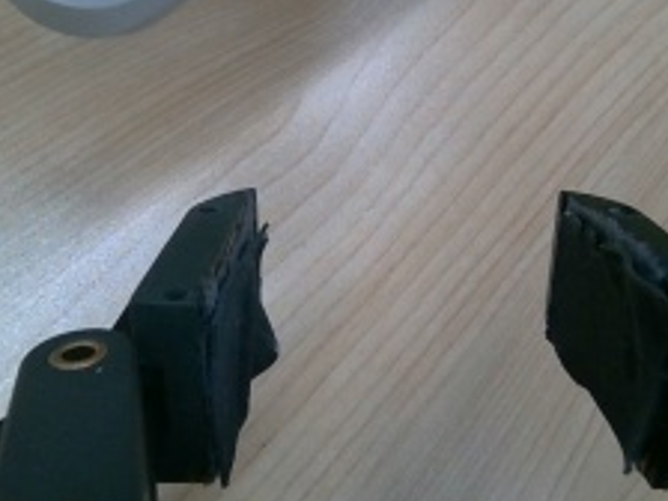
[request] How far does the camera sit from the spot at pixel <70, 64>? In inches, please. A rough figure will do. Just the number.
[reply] 6
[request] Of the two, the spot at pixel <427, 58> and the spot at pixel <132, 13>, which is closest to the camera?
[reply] spot at pixel <132, 13>
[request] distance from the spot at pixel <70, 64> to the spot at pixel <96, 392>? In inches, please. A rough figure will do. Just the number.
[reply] 5
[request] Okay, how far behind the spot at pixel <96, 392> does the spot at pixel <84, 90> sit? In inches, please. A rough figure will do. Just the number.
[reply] 4
